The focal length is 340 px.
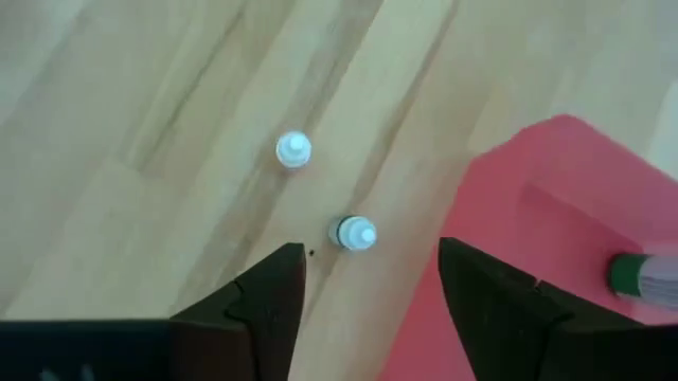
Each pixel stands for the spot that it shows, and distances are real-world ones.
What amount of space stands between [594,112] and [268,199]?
252mm

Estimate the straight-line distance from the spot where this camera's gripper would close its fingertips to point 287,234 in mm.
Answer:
97

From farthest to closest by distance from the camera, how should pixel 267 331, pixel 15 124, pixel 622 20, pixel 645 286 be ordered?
pixel 622 20, pixel 645 286, pixel 15 124, pixel 267 331

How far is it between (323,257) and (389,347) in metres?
0.07

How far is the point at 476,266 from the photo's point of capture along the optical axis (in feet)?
0.27

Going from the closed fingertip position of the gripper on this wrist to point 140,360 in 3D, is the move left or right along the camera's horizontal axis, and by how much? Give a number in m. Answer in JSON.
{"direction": "left", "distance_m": 0.032}

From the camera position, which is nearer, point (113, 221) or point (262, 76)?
point (113, 221)

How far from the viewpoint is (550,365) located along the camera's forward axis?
5.9cm

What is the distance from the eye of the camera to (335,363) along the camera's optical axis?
7.83 inches

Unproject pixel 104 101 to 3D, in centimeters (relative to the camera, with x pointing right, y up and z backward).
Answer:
(-12.5, 4.8, -17.8)

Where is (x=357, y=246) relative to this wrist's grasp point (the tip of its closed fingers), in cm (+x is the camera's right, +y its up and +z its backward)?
(-0.2, -0.9, -6.1)

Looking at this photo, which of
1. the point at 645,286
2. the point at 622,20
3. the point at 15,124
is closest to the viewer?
the point at 15,124

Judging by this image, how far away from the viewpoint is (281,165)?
19.8 centimetres

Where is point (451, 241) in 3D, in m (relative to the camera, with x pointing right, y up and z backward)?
(0.033, -0.015, -0.102)

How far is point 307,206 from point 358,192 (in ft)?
0.11

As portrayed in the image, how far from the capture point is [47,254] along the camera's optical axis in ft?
0.55

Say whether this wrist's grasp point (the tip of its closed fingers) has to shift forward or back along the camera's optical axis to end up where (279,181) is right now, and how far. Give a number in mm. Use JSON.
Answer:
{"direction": "forward", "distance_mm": 88}

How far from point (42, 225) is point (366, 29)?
21.0 cm

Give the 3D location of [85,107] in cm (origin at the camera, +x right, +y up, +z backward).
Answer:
(-13.3, 4.4, -17.6)

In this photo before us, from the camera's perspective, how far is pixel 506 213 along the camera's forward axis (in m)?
0.23

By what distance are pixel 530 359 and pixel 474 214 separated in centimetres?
17.2

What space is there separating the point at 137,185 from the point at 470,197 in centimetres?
20.0

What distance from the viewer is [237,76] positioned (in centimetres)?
19.5

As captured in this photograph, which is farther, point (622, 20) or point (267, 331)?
point (622, 20)

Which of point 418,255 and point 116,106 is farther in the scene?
point 418,255

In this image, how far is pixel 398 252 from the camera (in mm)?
212

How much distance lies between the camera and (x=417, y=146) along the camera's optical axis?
0.721ft
